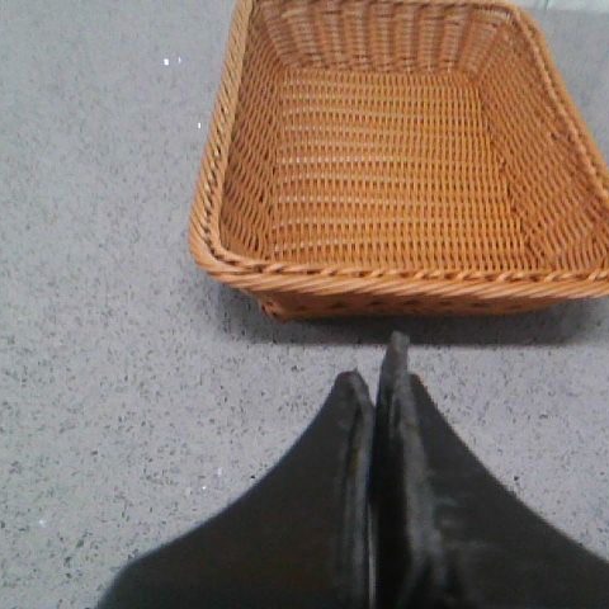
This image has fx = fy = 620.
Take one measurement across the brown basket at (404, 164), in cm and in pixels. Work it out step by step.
Real size ≈ 24.2 cm
Edge pixels: (203, 159), (600, 159)
Size in the image = 600 - 203 = 397 px
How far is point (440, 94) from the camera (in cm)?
53.3
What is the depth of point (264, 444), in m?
0.309
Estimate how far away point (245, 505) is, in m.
0.073
